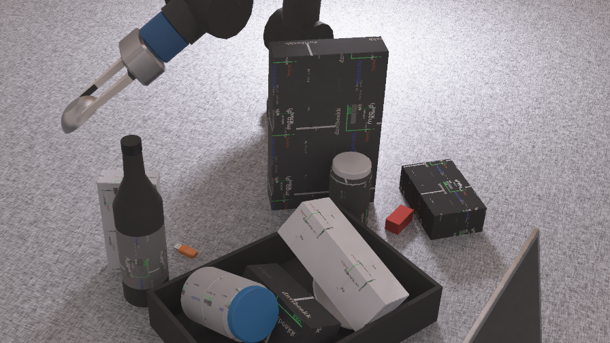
The distance separating the box located at (442, 199) and the USB stick located at (186, 250) is roughly 1.5 feet.
The camera depth at the jar located at (229, 305) is 3.9 feet.
From the look of it, the bowl located at (74, 114) is 4.5 feet from the camera.
The camera sees the USB stick located at (186, 250) at a depth of 4.8 feet.
